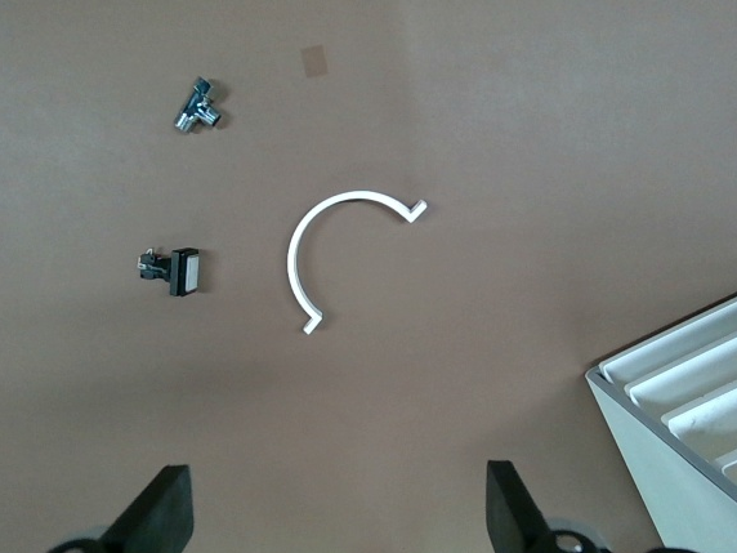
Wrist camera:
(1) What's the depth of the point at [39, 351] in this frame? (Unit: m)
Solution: 0.585 metres
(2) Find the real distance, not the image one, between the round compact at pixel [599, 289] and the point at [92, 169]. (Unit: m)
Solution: Not found
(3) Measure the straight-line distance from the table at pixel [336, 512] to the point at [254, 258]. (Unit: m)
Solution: 0.343 metres
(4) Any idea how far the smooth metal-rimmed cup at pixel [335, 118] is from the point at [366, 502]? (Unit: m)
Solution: Can't see any smooth metal-rimmed cup
